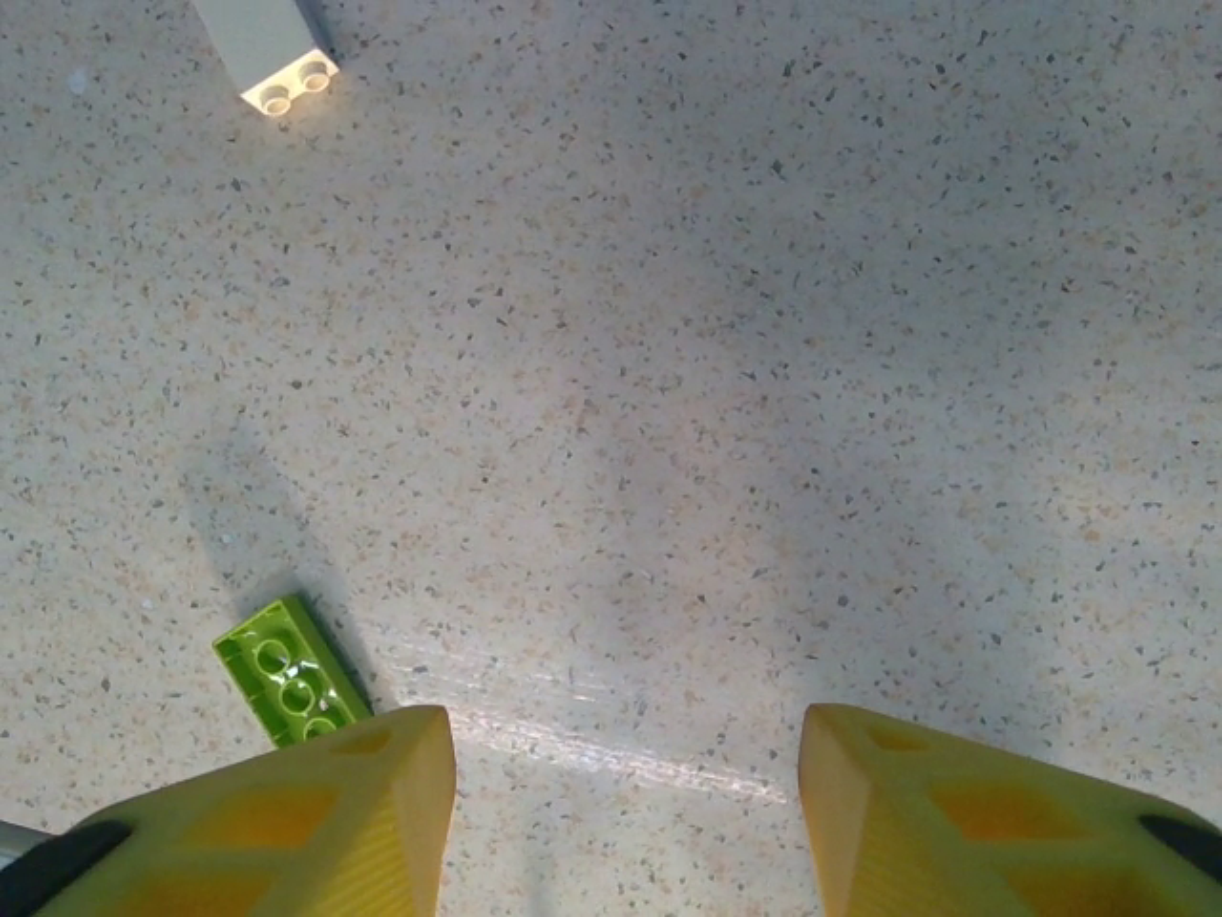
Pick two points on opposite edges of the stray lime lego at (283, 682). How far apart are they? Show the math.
Physical span ~ 3.5 cm
Endpoints: (250, 704), (335, 650)
Span in pixels = sqrt((335 - 250)**2 + (704 - 650)**2) = 101 px
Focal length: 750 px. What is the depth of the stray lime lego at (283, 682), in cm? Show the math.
Distance from the camera = focal length * physical span / span in pixels = 750 * 3.5 / 101 = 26.0 cm
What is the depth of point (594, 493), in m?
0.255
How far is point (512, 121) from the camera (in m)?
0.253
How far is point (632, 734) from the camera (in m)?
0.258
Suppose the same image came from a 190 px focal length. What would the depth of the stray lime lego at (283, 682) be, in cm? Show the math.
Distance from the camera = focal length * physical span / span in pixels = 190 * 3.5 / 101 = 6.6 cm
